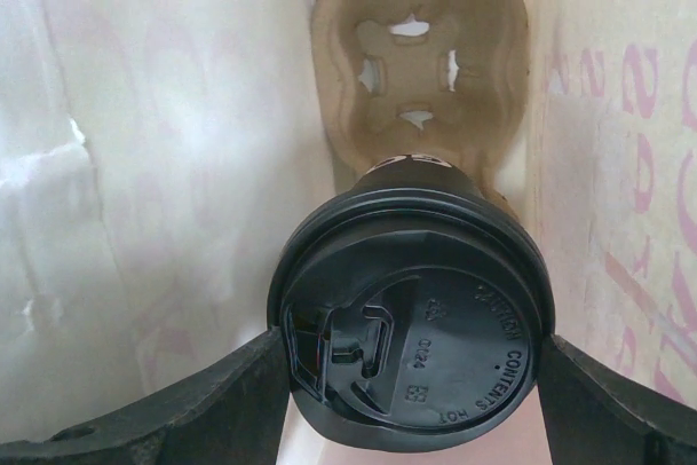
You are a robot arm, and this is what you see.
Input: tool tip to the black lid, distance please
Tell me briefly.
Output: My estimate: 23 millimeters.
